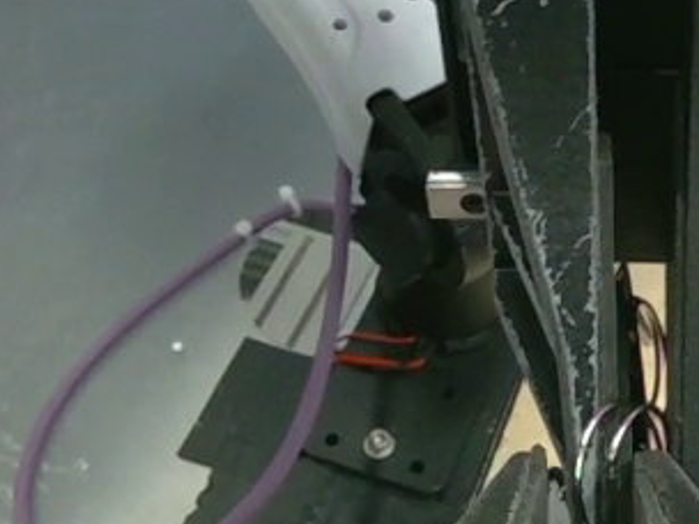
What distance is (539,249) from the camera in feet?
0.48

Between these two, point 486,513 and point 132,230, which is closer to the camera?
point 486,513

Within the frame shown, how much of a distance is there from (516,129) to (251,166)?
0.43m

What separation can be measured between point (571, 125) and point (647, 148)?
0.02 meters

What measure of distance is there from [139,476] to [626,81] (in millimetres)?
357

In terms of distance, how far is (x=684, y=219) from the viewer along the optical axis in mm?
148

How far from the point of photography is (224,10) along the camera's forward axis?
25.59 inches

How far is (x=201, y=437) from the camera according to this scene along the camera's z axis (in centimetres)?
47.1

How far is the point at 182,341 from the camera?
504 millimetres

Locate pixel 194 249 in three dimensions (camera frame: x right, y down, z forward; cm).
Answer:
(-7.4, -0.6, 53.6)

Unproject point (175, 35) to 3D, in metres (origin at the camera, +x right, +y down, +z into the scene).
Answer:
(-0.098, -0.135, 0.637)

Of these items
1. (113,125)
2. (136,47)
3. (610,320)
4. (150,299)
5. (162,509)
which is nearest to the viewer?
(610,320)

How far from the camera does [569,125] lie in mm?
144

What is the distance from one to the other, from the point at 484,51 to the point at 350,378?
343 millimetres

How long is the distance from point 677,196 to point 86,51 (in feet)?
1.74

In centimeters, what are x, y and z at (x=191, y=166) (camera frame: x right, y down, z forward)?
(-8.0, -5.1, 57.1)

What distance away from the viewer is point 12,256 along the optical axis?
54.1 centimetres

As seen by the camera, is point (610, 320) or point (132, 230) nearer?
point (610, 320)

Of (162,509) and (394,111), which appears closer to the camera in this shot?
(394,111)

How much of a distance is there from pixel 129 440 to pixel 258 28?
0.28 metres

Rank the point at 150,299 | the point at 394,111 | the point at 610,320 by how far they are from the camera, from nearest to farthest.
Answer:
the point at 610,320
the point at 394,111
the point at 150,299

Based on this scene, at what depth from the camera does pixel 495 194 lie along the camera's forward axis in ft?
0.53

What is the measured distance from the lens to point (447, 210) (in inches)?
8.35
